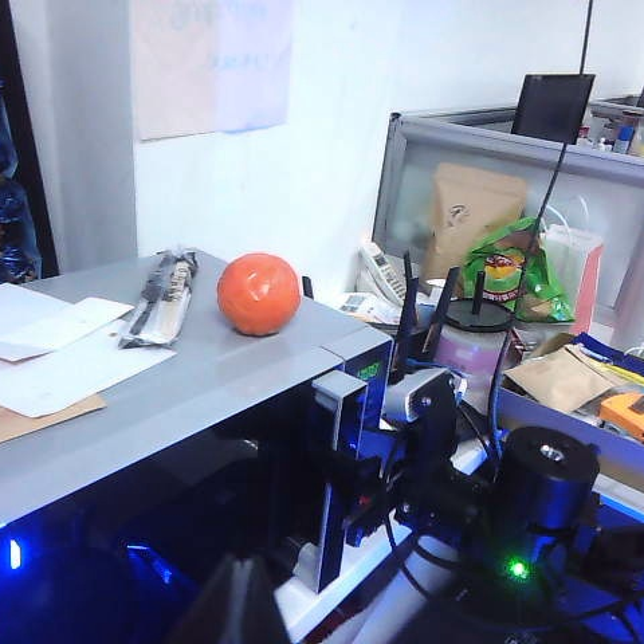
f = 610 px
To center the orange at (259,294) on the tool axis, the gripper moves 3.1cm left and 15.4cm down.
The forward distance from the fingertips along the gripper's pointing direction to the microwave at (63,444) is 24.5cm.
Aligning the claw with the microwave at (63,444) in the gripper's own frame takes 14.8cm left and 18.4cm down.
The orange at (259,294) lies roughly 43.7cm from the fingertips.
